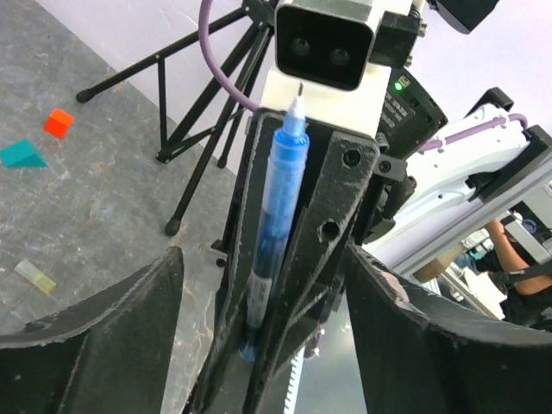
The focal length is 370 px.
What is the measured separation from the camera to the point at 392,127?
238 mm

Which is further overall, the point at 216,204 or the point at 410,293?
the point at 216,204

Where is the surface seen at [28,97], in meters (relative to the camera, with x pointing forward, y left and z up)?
(0.512, 0.349, 0.153)

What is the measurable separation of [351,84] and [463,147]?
266 millimetres

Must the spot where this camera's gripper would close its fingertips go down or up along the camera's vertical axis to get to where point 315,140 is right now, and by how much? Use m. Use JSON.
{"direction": "up", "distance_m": 0.048}

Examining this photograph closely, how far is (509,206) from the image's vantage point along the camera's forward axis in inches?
29.57

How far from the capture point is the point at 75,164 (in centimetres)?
49.3

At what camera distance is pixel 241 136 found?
2.481 ft

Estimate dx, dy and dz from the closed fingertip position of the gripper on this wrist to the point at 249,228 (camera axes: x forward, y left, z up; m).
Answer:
(0.005, 0.006, 0.010)

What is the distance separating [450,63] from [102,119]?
600 mm

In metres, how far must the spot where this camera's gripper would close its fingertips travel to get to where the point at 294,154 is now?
0.045

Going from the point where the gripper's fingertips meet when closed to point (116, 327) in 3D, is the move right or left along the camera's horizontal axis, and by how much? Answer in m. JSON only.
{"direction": "left", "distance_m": 0.027}

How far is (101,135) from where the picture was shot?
566mm

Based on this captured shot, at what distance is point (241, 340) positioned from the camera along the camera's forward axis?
14.3 centimetres

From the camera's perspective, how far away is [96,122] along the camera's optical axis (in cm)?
57.7

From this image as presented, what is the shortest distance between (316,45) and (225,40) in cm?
59.0

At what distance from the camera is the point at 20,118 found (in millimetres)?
478

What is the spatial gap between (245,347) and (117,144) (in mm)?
519

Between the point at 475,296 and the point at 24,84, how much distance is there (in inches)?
54.30

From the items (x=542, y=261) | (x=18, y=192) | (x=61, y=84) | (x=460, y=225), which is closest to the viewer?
(x=18, y=192)

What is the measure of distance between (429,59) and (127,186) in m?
0.551

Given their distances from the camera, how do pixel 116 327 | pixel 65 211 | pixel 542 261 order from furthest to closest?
pixel 542 261, pixel 65 211, pixel 116 327

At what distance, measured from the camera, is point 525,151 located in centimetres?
41.2

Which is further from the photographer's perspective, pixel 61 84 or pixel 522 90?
pixel 522 90

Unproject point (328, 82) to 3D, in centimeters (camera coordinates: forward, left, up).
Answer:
(17.1, -2.4, 5.7)

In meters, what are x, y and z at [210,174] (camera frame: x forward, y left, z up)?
(0.705, 0.126, 0.061)

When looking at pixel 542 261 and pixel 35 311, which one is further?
pixel 542 261
